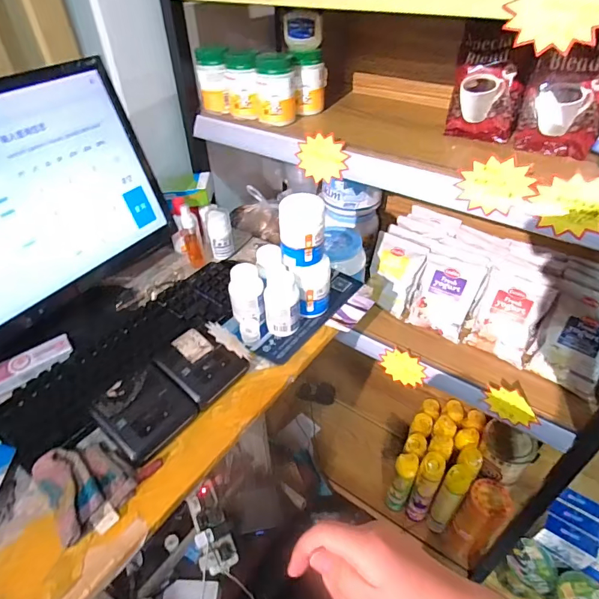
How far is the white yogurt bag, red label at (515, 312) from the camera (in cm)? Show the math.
Edges: (524, 278), (490, 353)
Physical size ≈ 16.6 cm
Apparent size = sqrt((524 - 490)^2 + (353 - 278)^2) = 82 px
Focal length ≈ 410 px
Distance from the camera = focal length * physical size / apparent size = 410 * 16.6 / 82 = 83.0 cm
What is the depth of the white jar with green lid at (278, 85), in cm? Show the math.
Edges: (275, 52), (276, 126)
Physical size ≈ 13.2 cm
Apparent size = sqrt((276 - 275)^2 + (126 - 52)^2) = 74 px
Distance from the camera = focal length * physical size / apparent size = 410 * 13.2 / 74 = 73.1 cm
